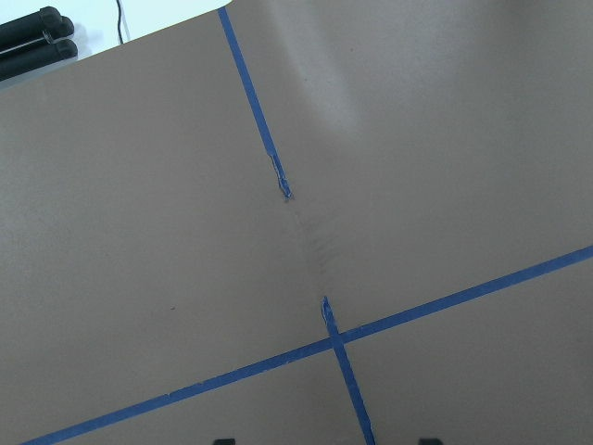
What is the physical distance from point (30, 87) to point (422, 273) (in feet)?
1.649

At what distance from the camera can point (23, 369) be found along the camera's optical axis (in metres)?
0.434

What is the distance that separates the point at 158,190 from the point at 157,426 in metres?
0.236

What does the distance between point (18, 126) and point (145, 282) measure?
0.841 feet

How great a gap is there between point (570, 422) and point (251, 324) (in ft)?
0.953

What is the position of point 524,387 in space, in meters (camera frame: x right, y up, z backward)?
(0.199, -0.142, -0.375)

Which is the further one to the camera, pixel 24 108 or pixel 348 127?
pixel 24 108

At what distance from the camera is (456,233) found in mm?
415

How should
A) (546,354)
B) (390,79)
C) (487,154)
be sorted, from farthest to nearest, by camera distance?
(390,79), (487,154), (546,354)

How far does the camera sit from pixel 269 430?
1.288 ft

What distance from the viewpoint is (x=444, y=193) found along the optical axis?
426 mm

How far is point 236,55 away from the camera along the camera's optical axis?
1.622 ft

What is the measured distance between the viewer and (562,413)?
0.366 metres

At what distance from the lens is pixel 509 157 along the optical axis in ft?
1.399

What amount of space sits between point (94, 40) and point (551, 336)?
2.284 ft

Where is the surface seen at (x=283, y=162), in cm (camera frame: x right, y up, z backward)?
(-1.5, 6.6, -45.5)

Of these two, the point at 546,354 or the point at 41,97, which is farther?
the point at 41,97

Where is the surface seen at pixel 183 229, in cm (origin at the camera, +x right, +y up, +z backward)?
(-11.8, -0.5, -45.1)

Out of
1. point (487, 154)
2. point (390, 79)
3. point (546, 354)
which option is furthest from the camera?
point (390, 79)

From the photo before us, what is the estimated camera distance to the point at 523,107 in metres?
0.437

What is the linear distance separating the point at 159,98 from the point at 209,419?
34.7 cm

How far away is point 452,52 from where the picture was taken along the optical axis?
1.516 ft

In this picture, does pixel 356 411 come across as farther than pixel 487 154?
No
